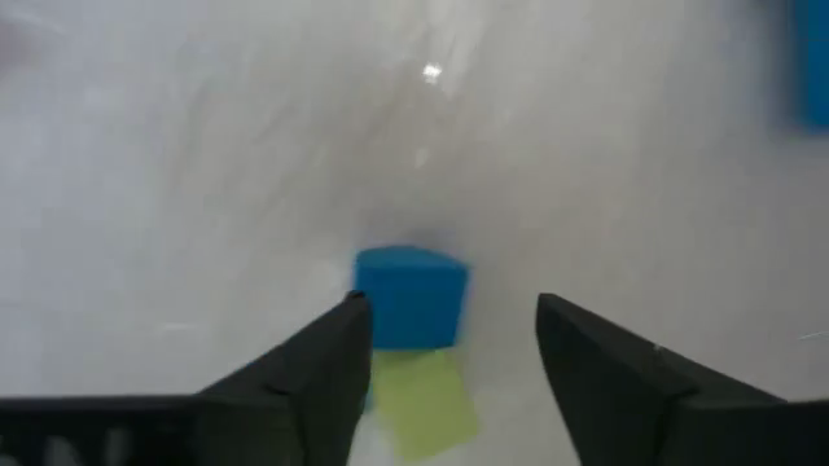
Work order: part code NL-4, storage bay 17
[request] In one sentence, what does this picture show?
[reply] A dark two-fingered gripper is open above a pale, slightly shiny surface, with a blue block and a yellow-green piece near its fingers and another blue object at the upper right edge.
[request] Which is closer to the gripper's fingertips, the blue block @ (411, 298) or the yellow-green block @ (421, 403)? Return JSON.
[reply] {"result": "blue block"}
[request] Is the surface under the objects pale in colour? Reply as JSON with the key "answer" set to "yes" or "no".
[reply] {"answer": "yes"}
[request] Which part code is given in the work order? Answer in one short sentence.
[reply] The part code is NL-4.
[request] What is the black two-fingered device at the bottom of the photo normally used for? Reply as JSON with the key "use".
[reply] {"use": "grasping and holding objects"}
